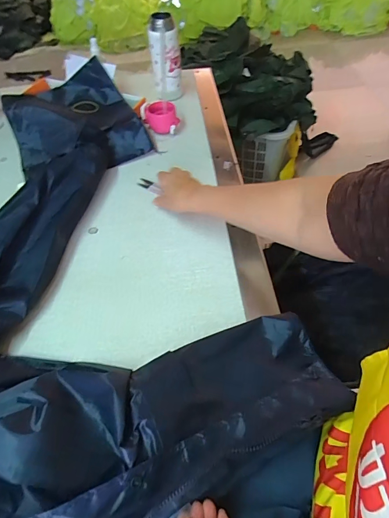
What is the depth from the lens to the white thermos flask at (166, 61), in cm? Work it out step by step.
Edges: (159, 11), (172, 100)
Real span parallel to the image plane ≈ 21.4 cm
Span in pixels = √((172 − 159)² + (100 − 11)²) = 90 px
Focal length ≈ 330 px
Distance from the camera = focal length × real span ÷ span in pixels = 330 × 21.4 ÷ 90 = 78.5 cm
